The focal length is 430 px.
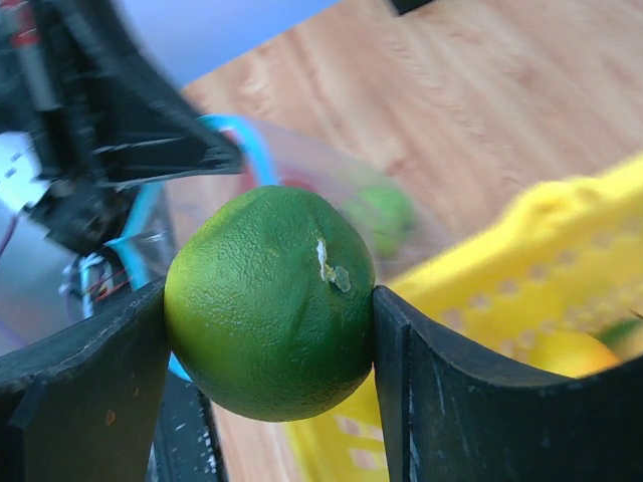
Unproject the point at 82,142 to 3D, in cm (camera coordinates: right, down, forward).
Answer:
(-12.3, -5.1, 21.2)

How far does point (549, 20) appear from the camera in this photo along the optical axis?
534 mm

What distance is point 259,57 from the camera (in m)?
0.653

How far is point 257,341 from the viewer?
11.3cm

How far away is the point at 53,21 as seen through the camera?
17.5cm

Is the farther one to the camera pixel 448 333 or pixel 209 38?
pixel 209 38

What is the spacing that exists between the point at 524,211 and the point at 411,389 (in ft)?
0.410

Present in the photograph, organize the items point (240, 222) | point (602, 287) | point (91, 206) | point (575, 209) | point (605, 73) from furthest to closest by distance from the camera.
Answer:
point (605, 73)
point (91, 206)
point (602, 287)
point (575, 209)
point (240, 222)

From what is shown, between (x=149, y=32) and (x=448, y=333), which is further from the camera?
(x=149, y=32)

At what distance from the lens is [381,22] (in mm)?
611

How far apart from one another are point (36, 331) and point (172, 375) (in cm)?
22.6

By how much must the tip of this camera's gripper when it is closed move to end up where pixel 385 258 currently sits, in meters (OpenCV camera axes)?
(0.083, 0.001, 0.311)

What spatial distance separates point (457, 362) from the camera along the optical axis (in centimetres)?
8.1

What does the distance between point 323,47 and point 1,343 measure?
607 millimetres

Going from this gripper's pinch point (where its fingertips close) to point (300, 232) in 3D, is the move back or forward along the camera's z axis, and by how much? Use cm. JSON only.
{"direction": "back", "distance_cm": 2.5}

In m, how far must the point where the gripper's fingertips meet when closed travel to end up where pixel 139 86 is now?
0.131

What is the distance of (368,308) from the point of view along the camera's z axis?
0.427 feet

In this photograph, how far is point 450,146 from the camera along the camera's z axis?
0.495 metres

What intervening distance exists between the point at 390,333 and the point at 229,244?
0.050 meters

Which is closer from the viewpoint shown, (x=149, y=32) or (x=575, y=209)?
(x=575, y=209)

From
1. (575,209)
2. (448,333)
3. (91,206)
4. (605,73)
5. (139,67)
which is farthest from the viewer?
(605,73)

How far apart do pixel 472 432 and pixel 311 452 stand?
125 mm

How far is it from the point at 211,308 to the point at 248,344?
14 millimetres

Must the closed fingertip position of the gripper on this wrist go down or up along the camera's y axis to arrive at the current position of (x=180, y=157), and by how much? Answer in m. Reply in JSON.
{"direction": "up", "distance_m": 0.065}

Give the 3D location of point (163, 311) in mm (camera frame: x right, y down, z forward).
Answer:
(-48, 21, 126)

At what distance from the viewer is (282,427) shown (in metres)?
0.411

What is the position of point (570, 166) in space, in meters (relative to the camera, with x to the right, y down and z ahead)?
(0.249, -0.075, 0.449)
